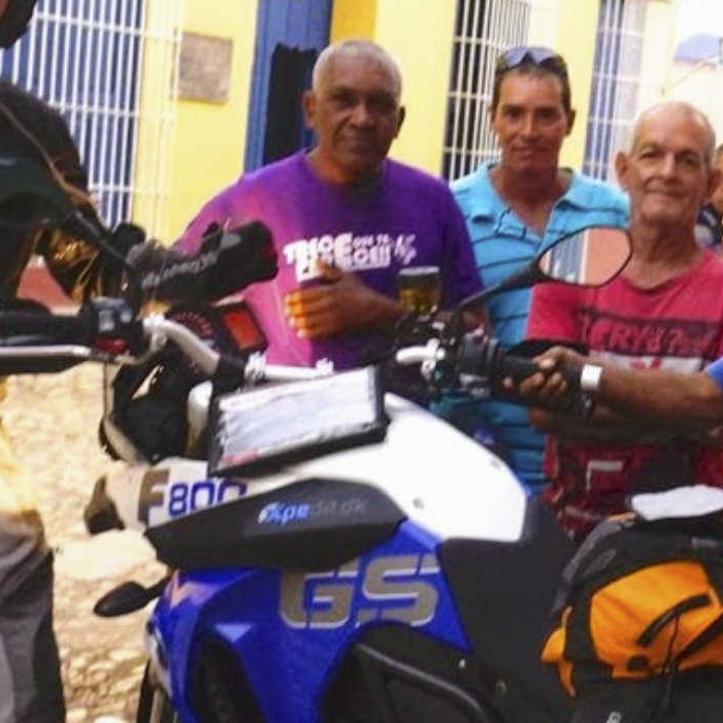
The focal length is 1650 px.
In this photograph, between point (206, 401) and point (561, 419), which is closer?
point (206, 401)

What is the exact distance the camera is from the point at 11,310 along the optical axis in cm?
241

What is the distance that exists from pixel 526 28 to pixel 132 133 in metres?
6.42

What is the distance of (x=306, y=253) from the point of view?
12.0 feet

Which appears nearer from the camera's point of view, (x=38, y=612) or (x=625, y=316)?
(x=38, y=612)

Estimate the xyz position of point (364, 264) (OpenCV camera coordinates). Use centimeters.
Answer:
(1, -22, 371)

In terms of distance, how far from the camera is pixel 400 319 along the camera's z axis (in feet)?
10.8

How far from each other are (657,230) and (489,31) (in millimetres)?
12791

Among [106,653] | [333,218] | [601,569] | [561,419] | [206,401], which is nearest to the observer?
[601,569]

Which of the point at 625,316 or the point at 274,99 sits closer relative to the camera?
the point at 625,316

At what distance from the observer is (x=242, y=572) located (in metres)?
2.56

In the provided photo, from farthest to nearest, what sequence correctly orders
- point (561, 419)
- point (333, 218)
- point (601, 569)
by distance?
1. point (333, 218)
2. point (561, 419)
3. point (601, 569)

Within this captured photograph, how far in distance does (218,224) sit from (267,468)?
1.47ft

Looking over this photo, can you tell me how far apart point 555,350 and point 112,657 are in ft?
8.66

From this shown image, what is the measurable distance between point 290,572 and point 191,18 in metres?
10.0

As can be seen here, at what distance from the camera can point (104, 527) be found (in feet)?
9.38

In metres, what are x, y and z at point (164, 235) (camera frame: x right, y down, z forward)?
(-1.47, -0.94, 12.35)

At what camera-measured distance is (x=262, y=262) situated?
258 cm

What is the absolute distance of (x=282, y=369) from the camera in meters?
2.63

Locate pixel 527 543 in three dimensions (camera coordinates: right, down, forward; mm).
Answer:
(241, 263, 2402)

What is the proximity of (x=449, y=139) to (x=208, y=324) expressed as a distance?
44.6 feet

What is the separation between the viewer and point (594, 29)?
18829 mm

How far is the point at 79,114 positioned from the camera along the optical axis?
11.4 metres
